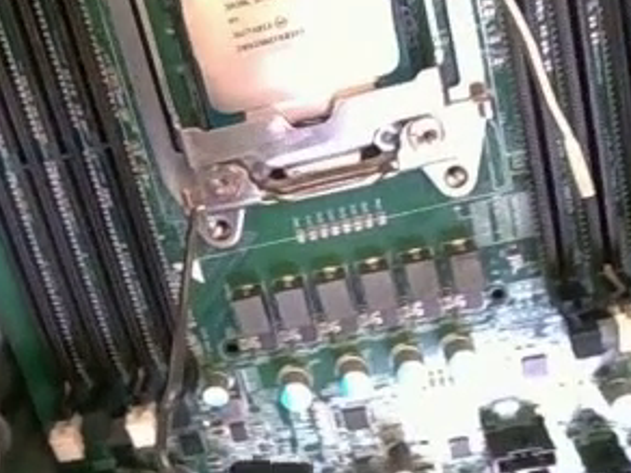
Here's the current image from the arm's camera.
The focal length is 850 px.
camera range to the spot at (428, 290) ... 21 centimeters
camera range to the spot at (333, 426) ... 23 centimeters
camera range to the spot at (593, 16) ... 19 centimeters
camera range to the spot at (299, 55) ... 18 centimeters
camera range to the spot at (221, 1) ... 18 centimeters
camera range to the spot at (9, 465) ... 21 centimeters
